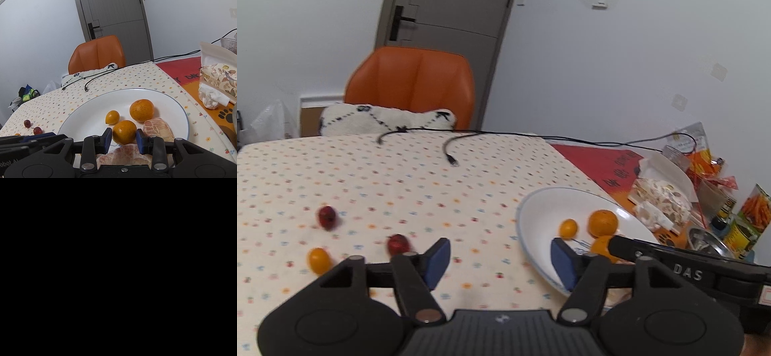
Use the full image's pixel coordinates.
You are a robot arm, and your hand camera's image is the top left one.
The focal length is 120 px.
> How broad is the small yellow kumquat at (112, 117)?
approximately 0.025 metres
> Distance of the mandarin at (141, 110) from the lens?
approximately 0.196 metres
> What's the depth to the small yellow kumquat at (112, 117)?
approximately 0.218 metres
